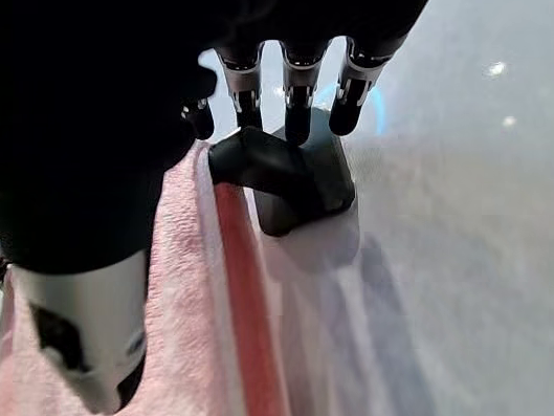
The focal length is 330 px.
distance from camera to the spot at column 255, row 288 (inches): 8
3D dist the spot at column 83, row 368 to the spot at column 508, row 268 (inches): 7
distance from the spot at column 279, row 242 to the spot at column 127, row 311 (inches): 7
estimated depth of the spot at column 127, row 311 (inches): 3
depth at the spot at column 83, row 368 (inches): 3
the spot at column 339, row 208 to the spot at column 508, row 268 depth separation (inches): 2
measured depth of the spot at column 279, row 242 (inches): 10
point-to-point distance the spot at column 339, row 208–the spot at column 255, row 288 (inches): 3
